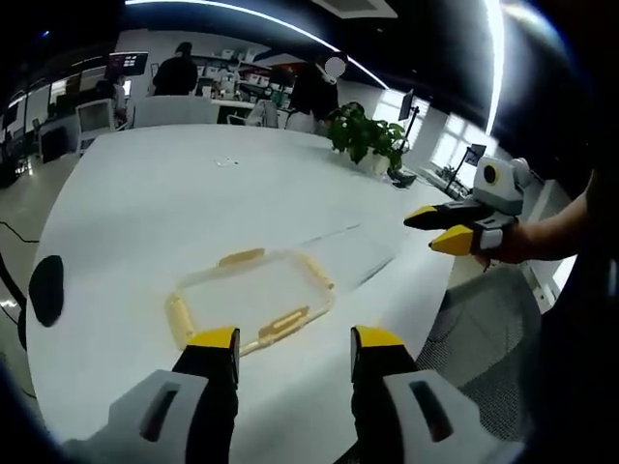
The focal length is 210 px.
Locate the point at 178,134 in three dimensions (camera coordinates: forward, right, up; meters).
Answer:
(0.637, -0.506, 0.397)

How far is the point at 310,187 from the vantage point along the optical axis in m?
0.540

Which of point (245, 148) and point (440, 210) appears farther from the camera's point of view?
point (245, 148)

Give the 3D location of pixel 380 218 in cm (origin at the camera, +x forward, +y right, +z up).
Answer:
(52.0, 20.3, 4.0)

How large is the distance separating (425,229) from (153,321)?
33.5 cm

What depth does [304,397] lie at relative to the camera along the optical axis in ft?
0.485

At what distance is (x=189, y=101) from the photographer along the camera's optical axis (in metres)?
0.773

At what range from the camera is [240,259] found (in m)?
0.232

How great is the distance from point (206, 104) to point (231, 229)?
977 millimetres

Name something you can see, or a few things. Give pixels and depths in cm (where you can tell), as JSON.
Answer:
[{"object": "white table", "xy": [193, 193], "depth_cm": 35.2}, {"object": "potted plant", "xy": [368, 145], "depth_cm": 77.7}, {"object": "clear plastic food container", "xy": [253, 300]}, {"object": "grey mesh chair", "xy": [474, 329]}]

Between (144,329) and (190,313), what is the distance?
0.057m

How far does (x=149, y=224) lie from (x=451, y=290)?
1.974ft

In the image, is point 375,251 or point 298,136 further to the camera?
point 298,136

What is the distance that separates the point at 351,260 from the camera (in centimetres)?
34.0

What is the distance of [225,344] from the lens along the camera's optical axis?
0.085 metres

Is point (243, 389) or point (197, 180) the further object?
point (197, 180)

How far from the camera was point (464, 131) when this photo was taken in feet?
12.324

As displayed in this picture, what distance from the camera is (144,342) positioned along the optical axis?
0.432ft
